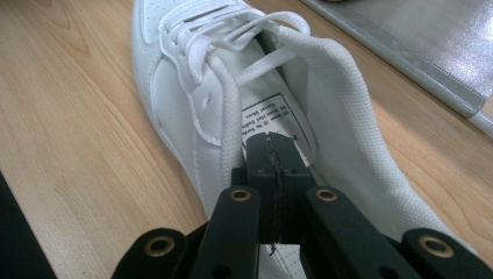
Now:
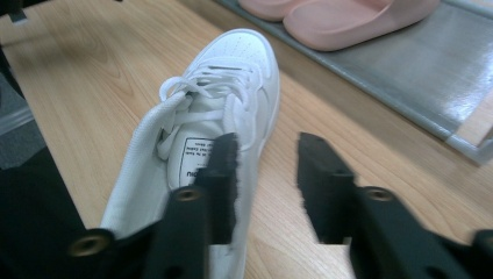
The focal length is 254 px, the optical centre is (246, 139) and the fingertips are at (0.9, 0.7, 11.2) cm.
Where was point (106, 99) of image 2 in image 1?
[52, 57]
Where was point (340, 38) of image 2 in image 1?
out of view
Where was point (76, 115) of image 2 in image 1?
[11, 78]
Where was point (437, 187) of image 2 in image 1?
[456, 174]
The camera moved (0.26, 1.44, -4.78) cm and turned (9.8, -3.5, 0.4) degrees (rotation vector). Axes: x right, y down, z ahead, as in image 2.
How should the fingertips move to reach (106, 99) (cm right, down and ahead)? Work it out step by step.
Same point in image 1: (52, 57)
Lens distortion: small
With the camera's turn undone = (52, 57) rotated by (-9.8, 3.5, -0.4) degrees = (82, 106)
Shift in x = 82 − 106 = -24 px
Pixels from centre = 82 − 246 = -164 px
Depth = (focal length × move right − pixels from centre × move ahead) / shift = (254 × 0.26 − (-164) × (-4.78)) / (-24) = (66.04 − 783.92) / (-24) = -717.88 / (-24) = 29.9 cm
Right of the camera = (x − centre x) × depth / focal length = (106 − 246) × 29.9 / 254 = -16.5 cm
Down from the camera = (y − centre y) × depth / focal length = (99 − 139) × 29.9 / 254 = -4.7 cm
From the fingertips = (right, down, depth) − fingertips = (-16.5, -4.7, 29.9) − (0.9, 0.7, 11.2) = (-17.4, -5.4, 18.7) cm
Between the fingers? no
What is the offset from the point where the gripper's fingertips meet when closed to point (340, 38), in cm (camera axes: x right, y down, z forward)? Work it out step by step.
Same point in image 1: out of view, so can't triangulate
Estimated depth ≈ 30.4 cm
Right of the camera ≈ 11.4 cm
Down from the camera ≈ -12.1 cm
From the fingertips = (right, down, depth) − fingertips = (11.4, -12.1, 30.4) − (0.9, 0.7, 11.2) = (10.5, -12.8, 19.2) cm
Between the fingers? no
